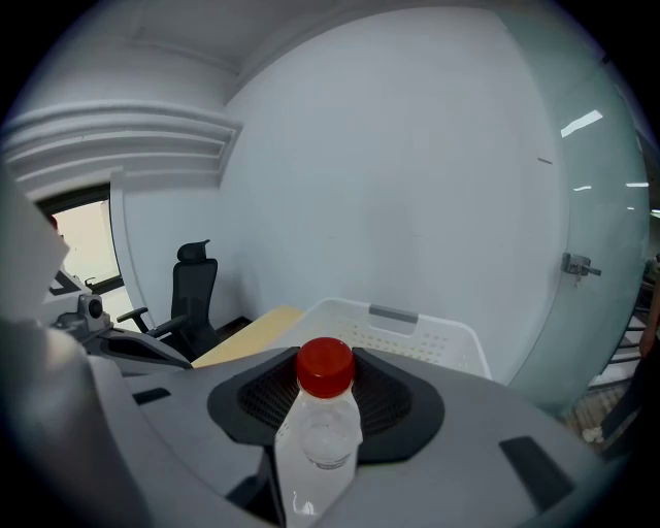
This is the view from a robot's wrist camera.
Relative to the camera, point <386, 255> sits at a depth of 71.3 cm.
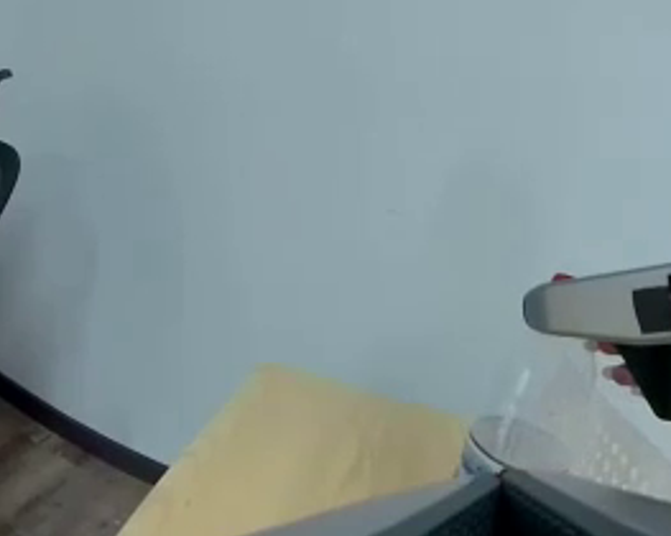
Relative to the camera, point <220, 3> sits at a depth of 92.1 cm.
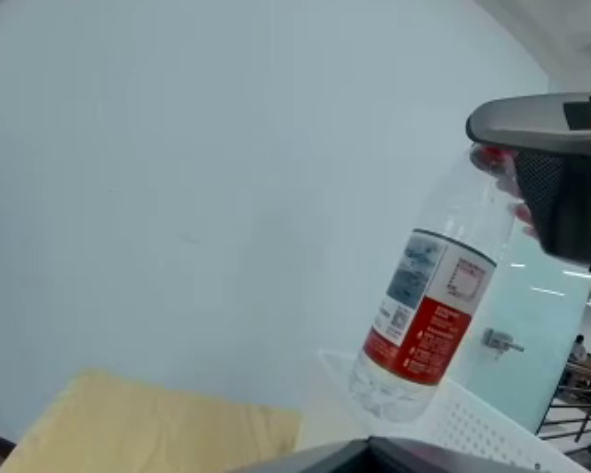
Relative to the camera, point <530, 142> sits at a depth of 12.2 cm.
